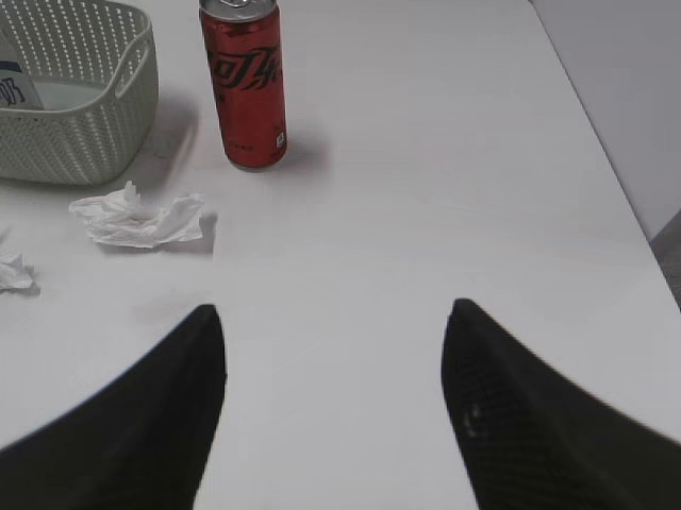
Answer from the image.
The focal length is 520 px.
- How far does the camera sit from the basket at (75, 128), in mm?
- About 387 millimetres
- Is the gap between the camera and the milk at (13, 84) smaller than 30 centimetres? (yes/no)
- No
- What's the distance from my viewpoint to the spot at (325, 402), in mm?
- About 349 millimetres
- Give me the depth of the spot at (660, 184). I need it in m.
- About 0.45 metres
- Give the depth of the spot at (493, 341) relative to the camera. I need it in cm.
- About 10 centimetres
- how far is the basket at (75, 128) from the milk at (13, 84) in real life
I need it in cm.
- About 11 centimetres
